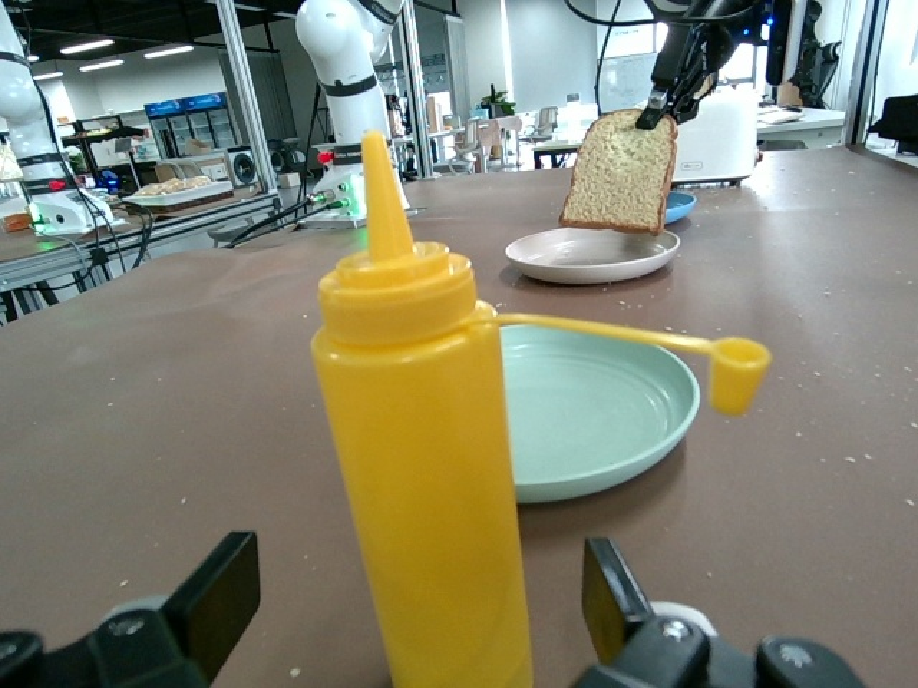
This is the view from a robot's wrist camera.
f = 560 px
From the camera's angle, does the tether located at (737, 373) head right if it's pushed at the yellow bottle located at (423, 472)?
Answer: no
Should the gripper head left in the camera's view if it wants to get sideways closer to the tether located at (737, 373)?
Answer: no
